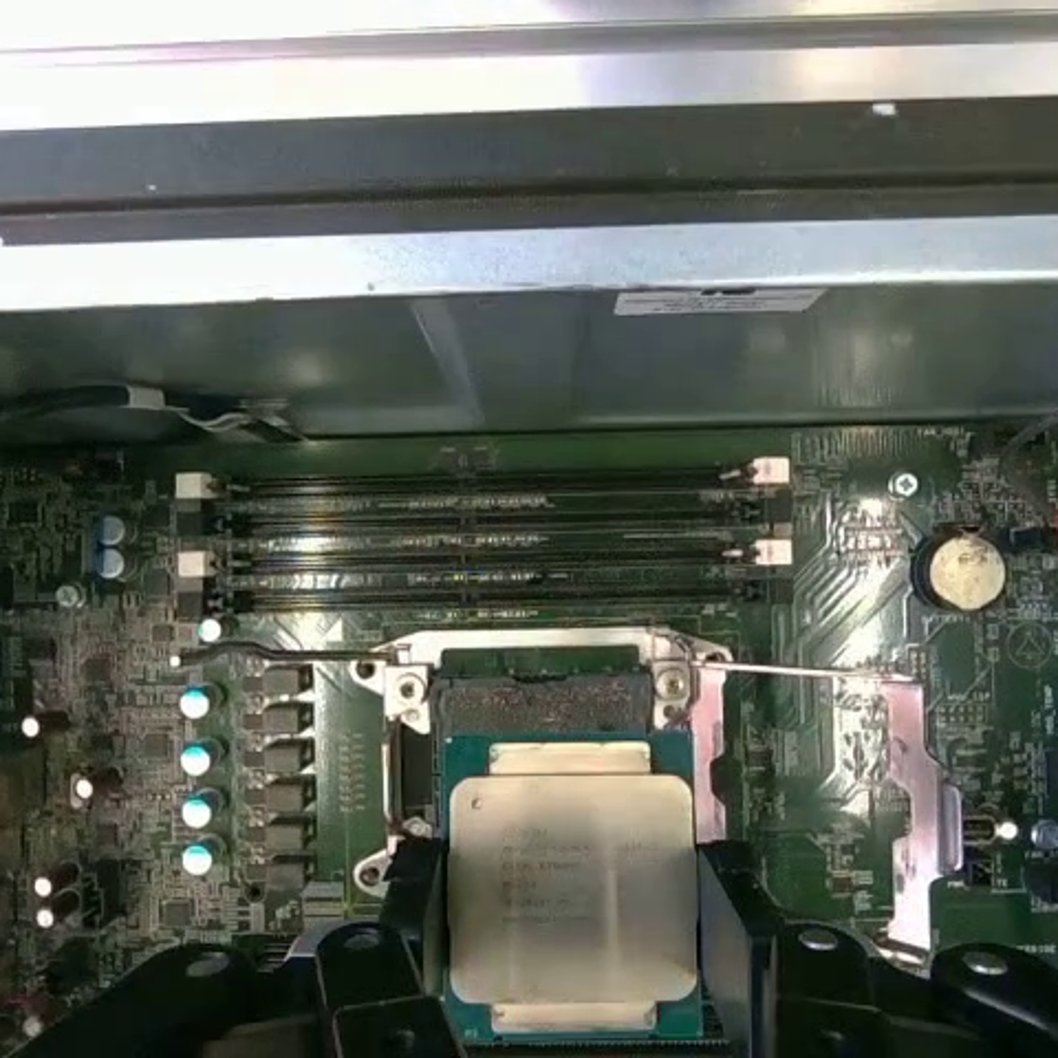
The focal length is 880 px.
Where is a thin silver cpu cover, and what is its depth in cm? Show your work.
Pixel: (571, 869)
Edge pixels: (571, 776), (571, 1001)
Span in pixels = 1001 - 776 = 225 px
Real span ≈ 3.8 cm
Depth = focal length · real span / span in pixels = 880 · 3.8 / 225 = 14.9 cm
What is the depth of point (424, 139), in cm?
8.9
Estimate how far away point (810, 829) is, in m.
0.23
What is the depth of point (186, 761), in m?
0.23
